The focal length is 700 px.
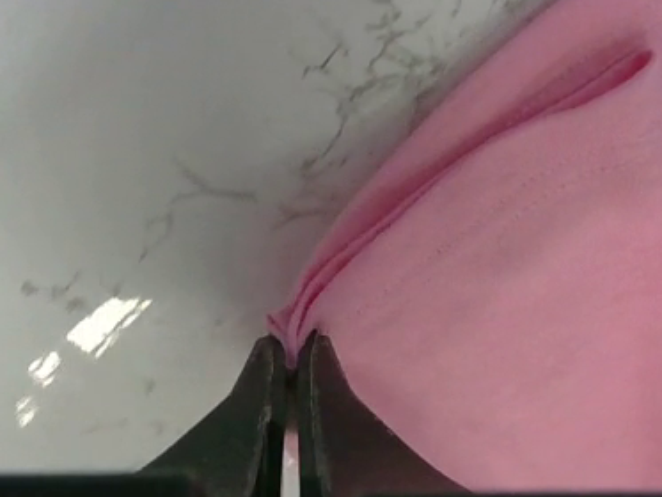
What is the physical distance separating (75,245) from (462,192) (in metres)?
0.086

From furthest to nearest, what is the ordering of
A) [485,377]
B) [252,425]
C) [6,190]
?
[485,377], [6,190], [252,425]

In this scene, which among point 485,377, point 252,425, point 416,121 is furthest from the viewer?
point 485,377

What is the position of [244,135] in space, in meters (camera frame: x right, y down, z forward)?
(-0.018, -0.023, 0.142)

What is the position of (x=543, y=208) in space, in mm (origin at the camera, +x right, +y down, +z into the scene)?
(51, -9, 169)

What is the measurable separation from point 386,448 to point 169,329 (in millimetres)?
83

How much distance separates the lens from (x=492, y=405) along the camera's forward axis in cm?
19.2

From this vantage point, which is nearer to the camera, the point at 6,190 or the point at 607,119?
the point at 6,190

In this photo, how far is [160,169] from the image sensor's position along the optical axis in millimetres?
139

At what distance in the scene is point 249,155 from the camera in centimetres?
14.4

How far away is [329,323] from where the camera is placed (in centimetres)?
16.3

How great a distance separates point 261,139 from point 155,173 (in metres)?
0.023

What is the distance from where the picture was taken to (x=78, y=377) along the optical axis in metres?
0.154

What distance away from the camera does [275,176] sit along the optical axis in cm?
14.8

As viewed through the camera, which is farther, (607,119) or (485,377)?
(485,377)

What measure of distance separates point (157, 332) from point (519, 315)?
0.091m

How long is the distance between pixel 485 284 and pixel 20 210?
0.354 ft

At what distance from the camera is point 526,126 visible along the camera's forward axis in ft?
0.521

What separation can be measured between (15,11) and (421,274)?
10.2cm

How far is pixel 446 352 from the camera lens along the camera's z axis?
0.179 meters

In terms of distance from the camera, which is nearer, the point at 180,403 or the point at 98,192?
the point at 98,192

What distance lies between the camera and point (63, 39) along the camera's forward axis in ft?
0.406

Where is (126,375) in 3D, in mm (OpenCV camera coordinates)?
(-47, 29, 158)
